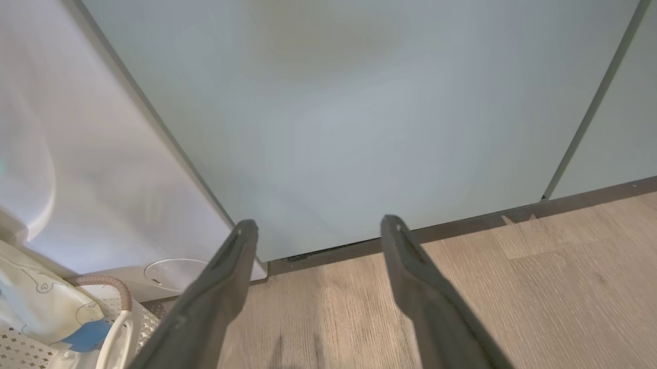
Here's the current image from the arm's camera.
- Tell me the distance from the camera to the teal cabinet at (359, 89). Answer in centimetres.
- about 25.8 centimetres
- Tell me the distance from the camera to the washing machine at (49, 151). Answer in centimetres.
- about 25.3 centimetres
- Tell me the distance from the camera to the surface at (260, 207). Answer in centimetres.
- about 35.2 centimetres
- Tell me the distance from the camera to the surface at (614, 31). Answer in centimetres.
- about 25.3 centimetres
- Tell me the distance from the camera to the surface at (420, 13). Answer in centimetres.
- about 22.0 centimetres
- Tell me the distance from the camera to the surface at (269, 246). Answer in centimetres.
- about 41.4 centimetres
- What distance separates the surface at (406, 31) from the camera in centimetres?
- about 22.8 centimetres
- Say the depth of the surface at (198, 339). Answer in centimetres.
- about 6.4 centimetres
